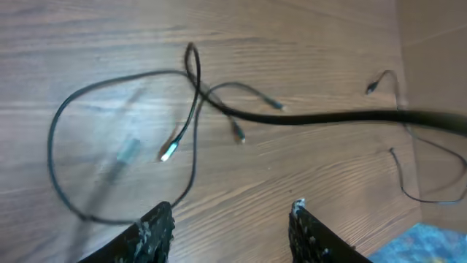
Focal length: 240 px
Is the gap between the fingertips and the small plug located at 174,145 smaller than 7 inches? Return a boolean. False
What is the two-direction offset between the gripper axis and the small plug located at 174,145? 3.7 inches to the left, 4.3 inches down
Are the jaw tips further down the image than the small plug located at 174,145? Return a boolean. True
